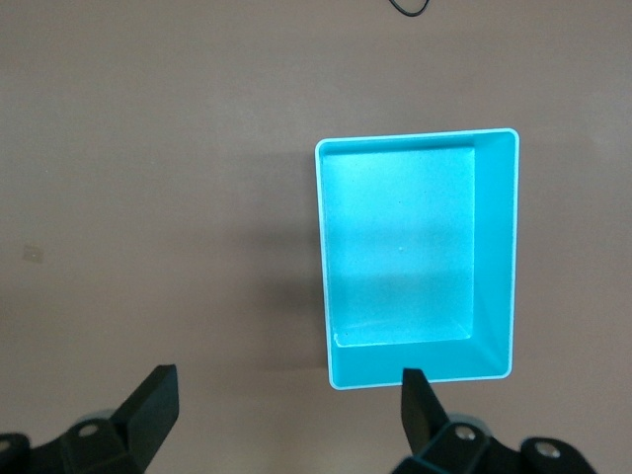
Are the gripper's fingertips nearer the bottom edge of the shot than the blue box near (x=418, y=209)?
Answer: yes
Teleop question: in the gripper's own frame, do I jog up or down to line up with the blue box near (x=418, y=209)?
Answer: up
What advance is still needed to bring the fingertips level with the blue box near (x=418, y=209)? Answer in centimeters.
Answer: 40.1 centimeters
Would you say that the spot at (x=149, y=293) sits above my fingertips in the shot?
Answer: yes
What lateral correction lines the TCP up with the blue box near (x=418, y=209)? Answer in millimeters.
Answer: right 160 millimeters
